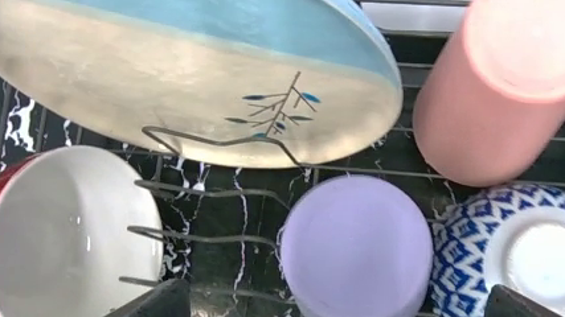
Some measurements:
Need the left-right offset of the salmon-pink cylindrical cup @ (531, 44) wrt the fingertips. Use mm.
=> right 82 millimetres
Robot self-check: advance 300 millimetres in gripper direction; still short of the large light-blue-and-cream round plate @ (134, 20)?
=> nope
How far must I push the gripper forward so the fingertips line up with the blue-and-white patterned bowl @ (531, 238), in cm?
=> 9.2 centimetres
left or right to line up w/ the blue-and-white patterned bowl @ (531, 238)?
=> right
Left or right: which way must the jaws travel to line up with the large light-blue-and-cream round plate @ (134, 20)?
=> left
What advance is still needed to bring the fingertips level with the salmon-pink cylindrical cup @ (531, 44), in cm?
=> 11.2 centimetres
